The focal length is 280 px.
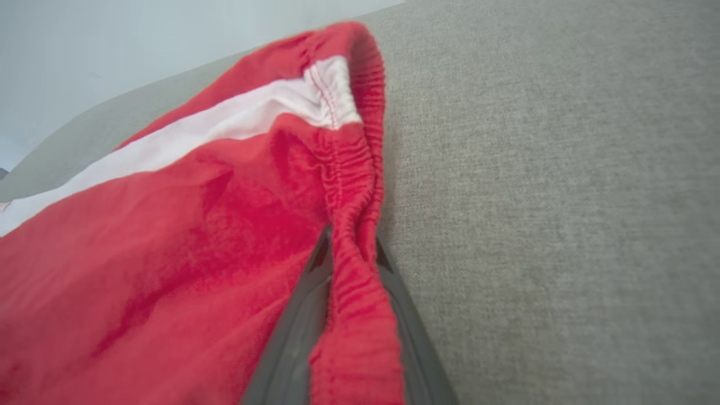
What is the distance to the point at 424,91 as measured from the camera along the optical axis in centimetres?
13.5

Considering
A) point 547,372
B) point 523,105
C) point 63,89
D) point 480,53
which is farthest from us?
point 63,89

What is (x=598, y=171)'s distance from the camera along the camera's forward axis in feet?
0.283

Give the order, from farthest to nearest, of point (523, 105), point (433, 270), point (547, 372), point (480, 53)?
point (480, 53)
point (523, 105)
point (433, 270)
point (547, 372)

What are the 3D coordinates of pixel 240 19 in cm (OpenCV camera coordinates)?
(-18.9, -32.4, 42.6)

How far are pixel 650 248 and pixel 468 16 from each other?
0.168m

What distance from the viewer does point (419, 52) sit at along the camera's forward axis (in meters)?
0.159

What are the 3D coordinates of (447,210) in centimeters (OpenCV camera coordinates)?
(3.1, -0.5, 9.6)

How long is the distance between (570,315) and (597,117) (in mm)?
75

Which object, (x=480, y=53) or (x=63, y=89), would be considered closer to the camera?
(x=480, y=53)

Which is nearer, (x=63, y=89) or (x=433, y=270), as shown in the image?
(x=433, y=270)

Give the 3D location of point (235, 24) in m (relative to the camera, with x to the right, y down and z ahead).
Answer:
(-0.199, -0.320, 0.432)

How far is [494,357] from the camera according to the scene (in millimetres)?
71

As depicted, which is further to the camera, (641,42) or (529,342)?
(641,42)

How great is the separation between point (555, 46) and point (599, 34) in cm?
2.1

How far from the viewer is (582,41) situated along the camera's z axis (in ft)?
0.402

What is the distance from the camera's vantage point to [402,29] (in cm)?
18.7

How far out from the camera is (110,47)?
0.476 metres

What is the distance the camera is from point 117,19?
0.437m

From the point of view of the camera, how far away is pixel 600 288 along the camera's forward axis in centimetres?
7.1

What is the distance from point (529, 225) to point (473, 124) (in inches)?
2.01

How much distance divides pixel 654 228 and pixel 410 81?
0.118m

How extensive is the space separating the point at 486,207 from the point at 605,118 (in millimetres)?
56
